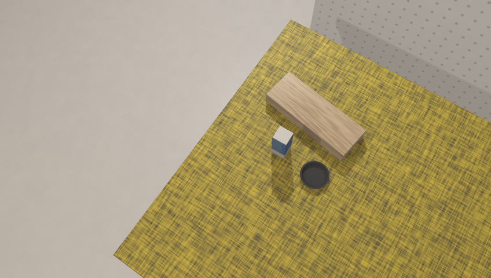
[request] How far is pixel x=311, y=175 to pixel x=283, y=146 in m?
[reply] 0.108
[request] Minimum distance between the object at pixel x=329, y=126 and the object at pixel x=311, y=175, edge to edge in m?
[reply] 0.036
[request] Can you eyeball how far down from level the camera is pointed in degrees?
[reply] 68
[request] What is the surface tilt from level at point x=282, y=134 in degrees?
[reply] 0
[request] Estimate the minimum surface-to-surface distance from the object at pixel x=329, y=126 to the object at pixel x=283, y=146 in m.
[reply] 0.052
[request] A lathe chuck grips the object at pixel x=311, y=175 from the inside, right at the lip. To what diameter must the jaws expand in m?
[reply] 0.059
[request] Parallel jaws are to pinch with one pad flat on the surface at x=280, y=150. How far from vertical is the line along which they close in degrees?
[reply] 90
